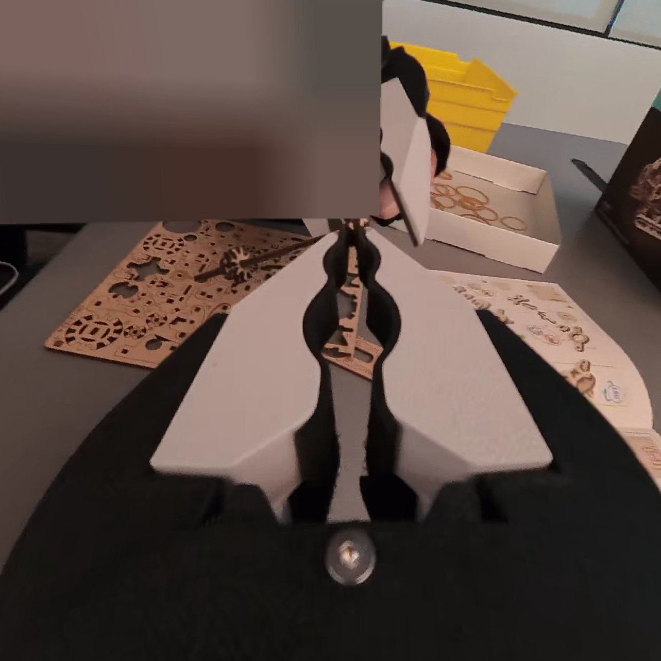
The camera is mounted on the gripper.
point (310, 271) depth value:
10.9 centimeters
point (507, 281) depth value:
35.9 centimeters
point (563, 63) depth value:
235.3 centimeters
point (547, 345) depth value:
29.0 centimeters
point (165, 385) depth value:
8.2 centimeters
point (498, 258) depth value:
38.2 centimeters
